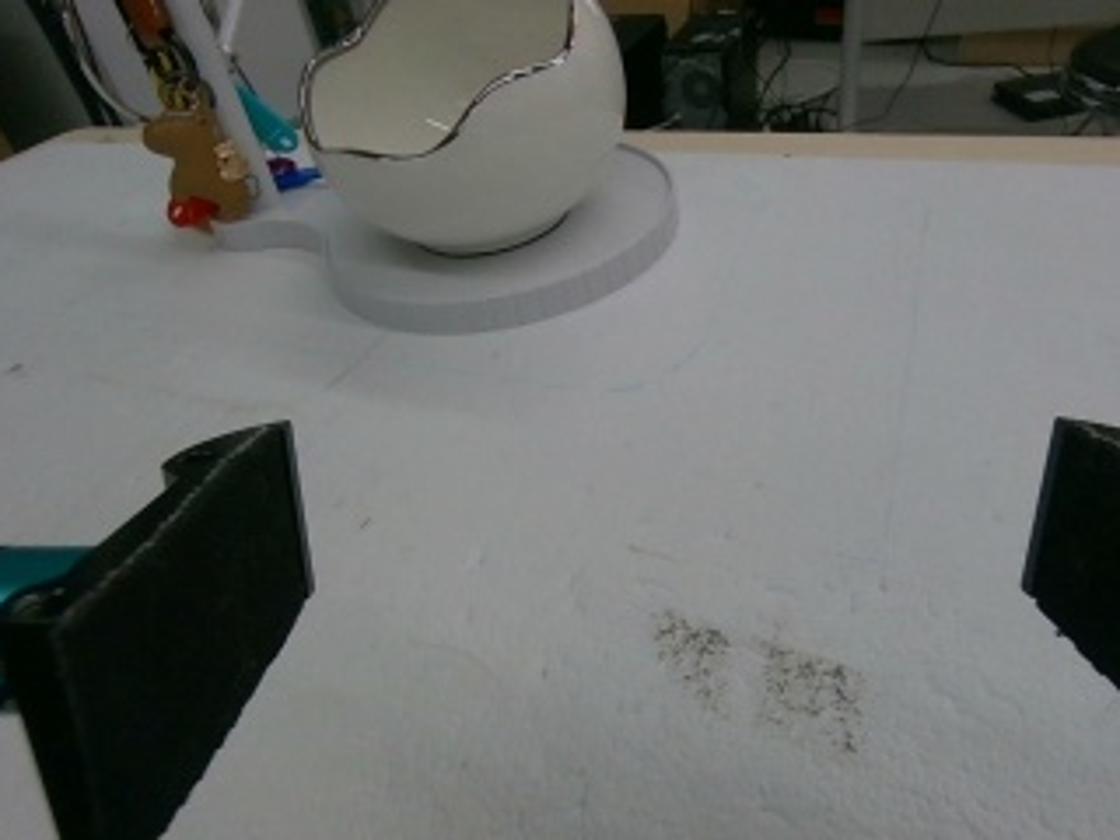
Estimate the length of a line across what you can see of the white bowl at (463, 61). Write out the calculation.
True span ≈ 12.8 cm
Edge pixels: (306, 127), (621, 127)
Span in pixels = 621 − 306 = 315 px
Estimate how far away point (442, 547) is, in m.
0.223
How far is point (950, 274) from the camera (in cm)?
29.1
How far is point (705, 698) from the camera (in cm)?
17.6
